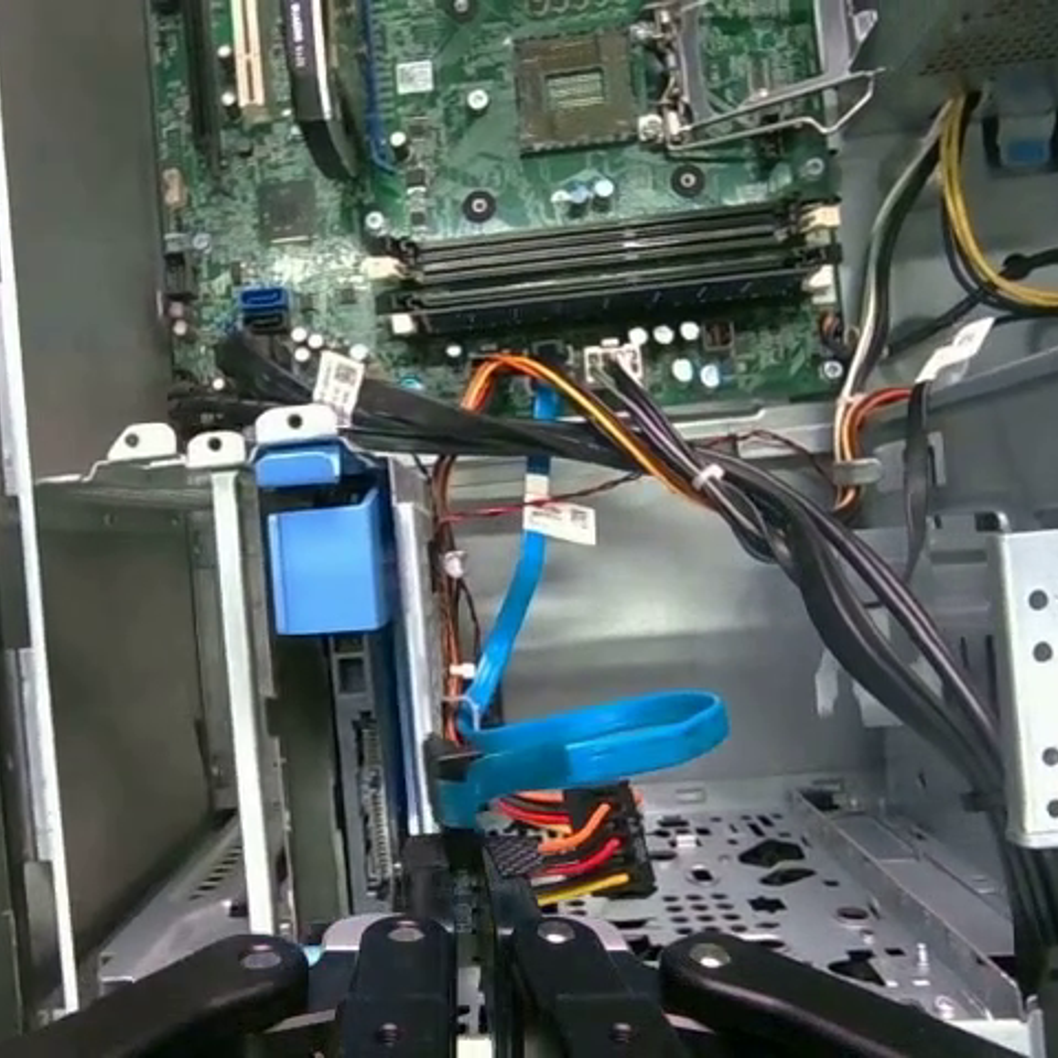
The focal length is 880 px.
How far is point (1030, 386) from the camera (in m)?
0.206
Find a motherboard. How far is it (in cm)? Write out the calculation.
Pixel: (422, 188)
Edge pixels: (164, 202), (832, 202)
Size in the image = 832 − 164 = 668 px
Real size ≈ 24.2 cm
Distance = focal length × real size ÷ size in the image = 880 × 24.2 ÷ 668 = 31.9 cm
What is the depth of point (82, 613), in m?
0.243
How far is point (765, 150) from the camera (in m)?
0.303
